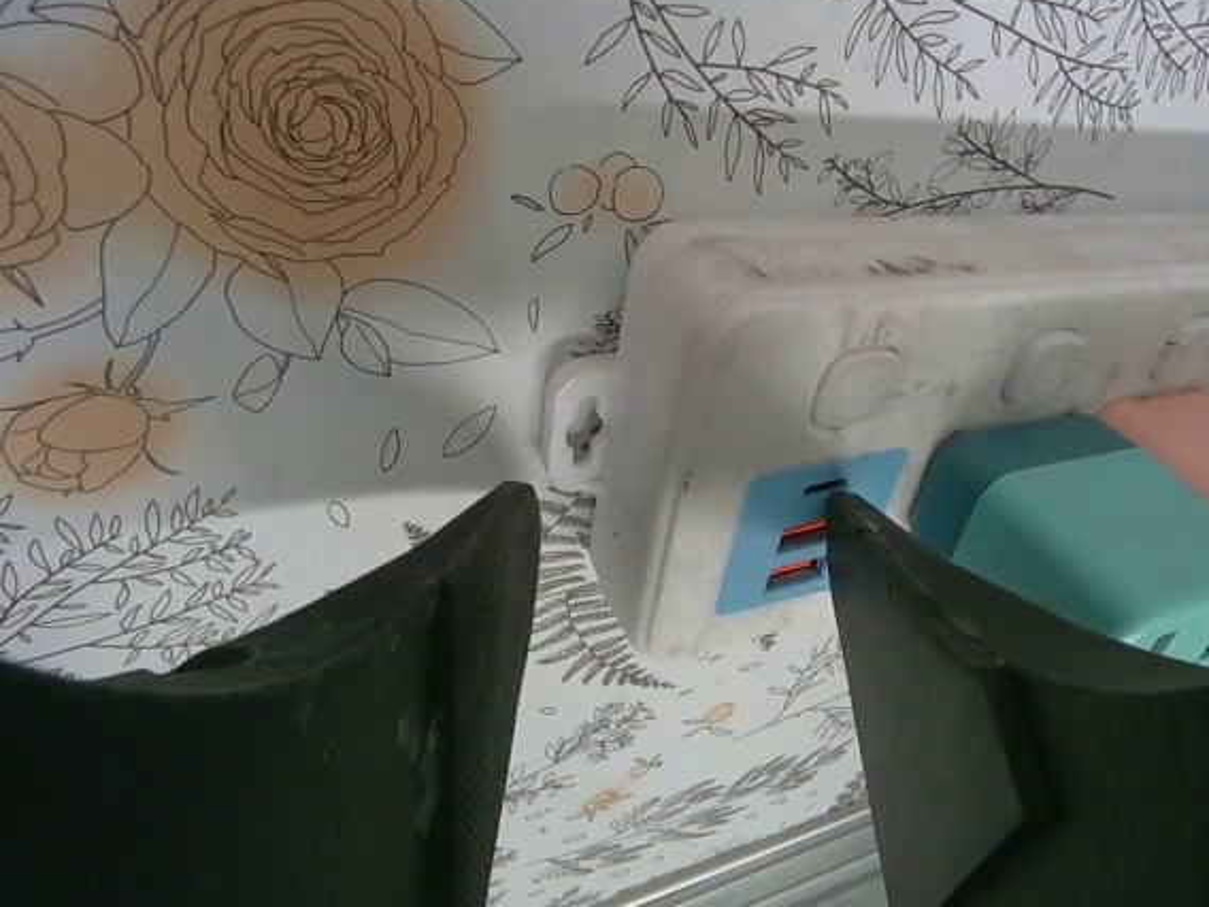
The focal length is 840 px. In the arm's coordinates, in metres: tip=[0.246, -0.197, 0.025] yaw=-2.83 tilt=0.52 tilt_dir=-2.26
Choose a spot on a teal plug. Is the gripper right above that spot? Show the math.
Teal plug: at (1086, 546)
Spot straight below the gripper: (680, 502)
Offset right in the picture ~ 0.049 m
Offset up in the picture ~ 0.007 m (as if seen from straight overhead; perspective puts the point's pixel below the landing spot)
Picture right, in the arm's axes = (cos(yaw), sin(yaw)) = (cos(-2.83), sin(-2.83)) = (-0.952, -0.307)
Picture up, in the arm's axes = (-sin(yaw), cos(yaw)) = (0.307, -0.952)
Move = offset right * picture right + offset up * picture up = 0.049 * (-0.952, -0.307) + 0.007 * (0.307, -0.952) = (-0.044, -0.022) m
Goal = tip + move = (0.246, -0.197) + (-0.044, -0.022) = (0.202, -0.219) m
Distance to move = sqrt((-0.044)**2 + (-0.022)**2) = 0.049 m
Lined up (within 0.02 m)? 0.049 >= 0.02, so no
